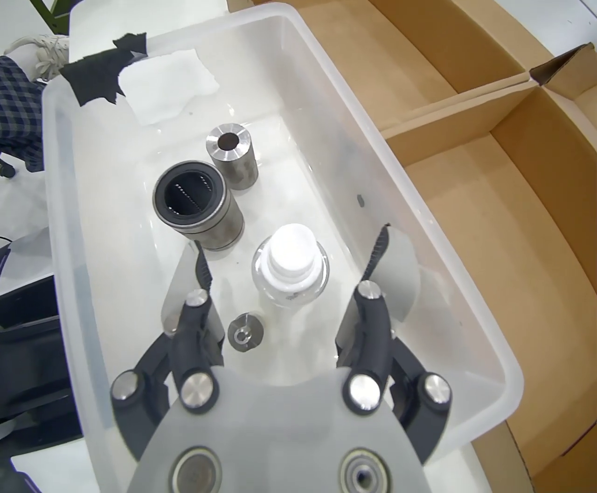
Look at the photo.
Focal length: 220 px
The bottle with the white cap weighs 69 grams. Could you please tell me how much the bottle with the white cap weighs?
The bottle with the white cap weighs 69 grams.
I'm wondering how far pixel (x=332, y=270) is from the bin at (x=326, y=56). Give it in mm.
166 mm
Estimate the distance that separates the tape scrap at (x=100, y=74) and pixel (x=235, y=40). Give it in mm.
105 mm
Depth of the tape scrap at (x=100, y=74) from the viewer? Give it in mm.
154 mm
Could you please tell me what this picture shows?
A two-fingered gripper is held over a translucent plastic bin containing a white-capped bottle and several metal parts, with open cardboard boxes to the right.
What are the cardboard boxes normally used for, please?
Packing, storing or shipping items.
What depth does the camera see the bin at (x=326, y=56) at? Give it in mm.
146 mm
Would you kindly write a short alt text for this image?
Gripper reaching into a plastic tub of assorted objects.
